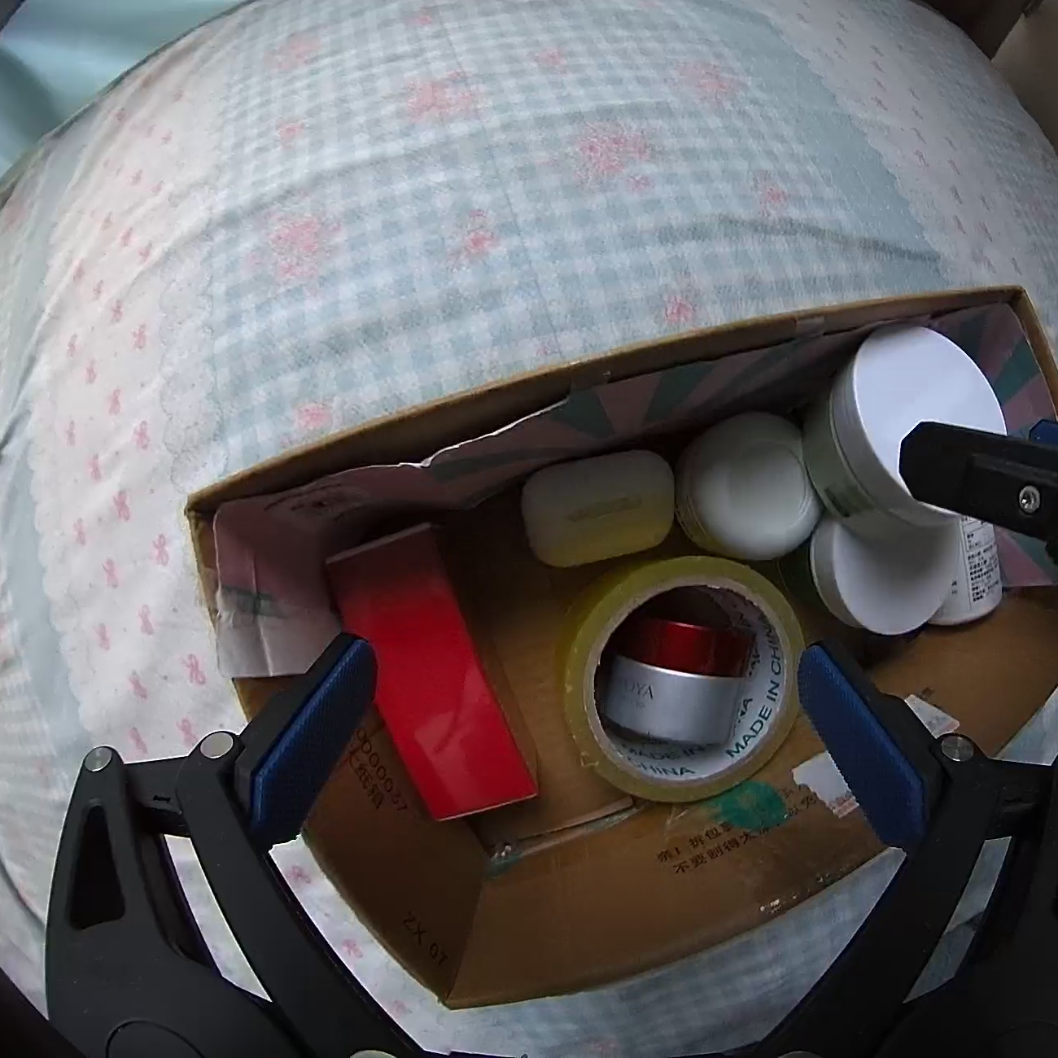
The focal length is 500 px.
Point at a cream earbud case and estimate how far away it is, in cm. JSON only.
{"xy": [594, 509], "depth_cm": 18.7}
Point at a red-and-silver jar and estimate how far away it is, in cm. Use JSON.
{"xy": [675, 680], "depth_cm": 15.9}
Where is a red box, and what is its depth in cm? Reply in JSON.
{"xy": [435, 676], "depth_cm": 15.4}
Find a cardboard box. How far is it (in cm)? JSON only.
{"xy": [671, 920], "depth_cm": 11.6}
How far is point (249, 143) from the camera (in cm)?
19.6
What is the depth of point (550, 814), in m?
0.190
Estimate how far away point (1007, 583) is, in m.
0.194
